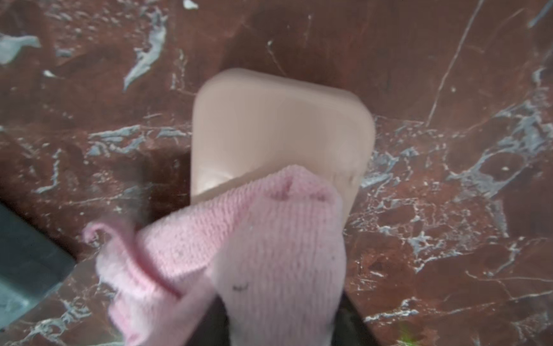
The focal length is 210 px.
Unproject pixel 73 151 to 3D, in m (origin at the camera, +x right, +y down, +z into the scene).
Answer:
(-0.110, -0.011, 0.118)

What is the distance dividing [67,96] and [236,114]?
9.3 cm

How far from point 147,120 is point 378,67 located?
11.3cm

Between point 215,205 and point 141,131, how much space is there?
0.197 ft

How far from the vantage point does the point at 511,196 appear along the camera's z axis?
11.9 cm

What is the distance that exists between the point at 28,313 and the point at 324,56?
0.296 m

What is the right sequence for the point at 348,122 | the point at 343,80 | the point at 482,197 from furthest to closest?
the point at 482,197 > the point at 343,80 > the point at 348,122

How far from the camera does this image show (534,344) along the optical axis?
7.16 inches

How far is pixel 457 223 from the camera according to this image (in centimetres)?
12.9

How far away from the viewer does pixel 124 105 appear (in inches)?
4.16

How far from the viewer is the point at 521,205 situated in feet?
0.399

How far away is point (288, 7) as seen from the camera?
8.5 cm

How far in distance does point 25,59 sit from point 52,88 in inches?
0.54

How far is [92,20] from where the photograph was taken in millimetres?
90

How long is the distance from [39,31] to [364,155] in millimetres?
145

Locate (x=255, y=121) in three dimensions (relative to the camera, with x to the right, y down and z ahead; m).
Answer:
(-0.008, -0.017, 0.077)

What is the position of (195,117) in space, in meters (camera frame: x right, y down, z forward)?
(-0.029, -0.019, 0.078)

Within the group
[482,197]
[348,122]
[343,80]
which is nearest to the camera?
[348,122]

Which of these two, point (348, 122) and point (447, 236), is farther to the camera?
point (447, 236)

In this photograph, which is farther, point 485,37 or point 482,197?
point 482,197

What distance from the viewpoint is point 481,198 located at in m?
0.121

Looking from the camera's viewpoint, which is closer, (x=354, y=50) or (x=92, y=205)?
(x=354, y=50)

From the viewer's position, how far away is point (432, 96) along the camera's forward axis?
0.319ft
